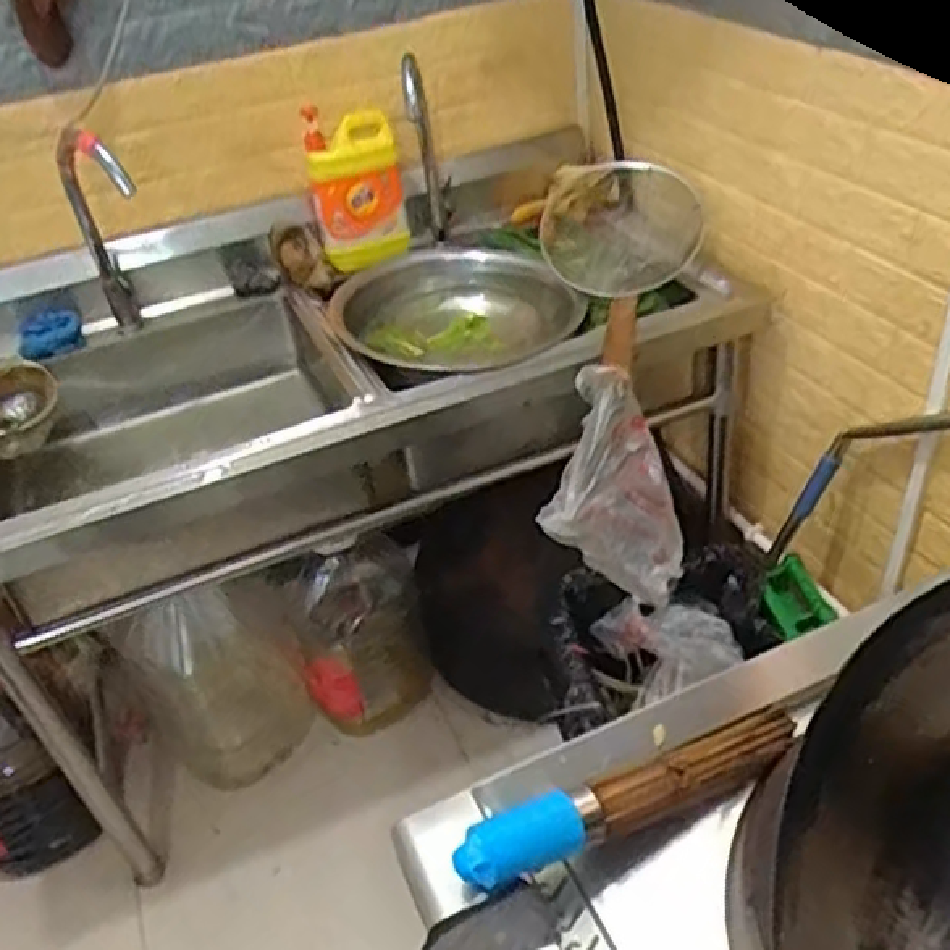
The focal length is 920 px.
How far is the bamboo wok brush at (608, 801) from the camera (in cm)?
70.4
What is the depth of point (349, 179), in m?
1.328
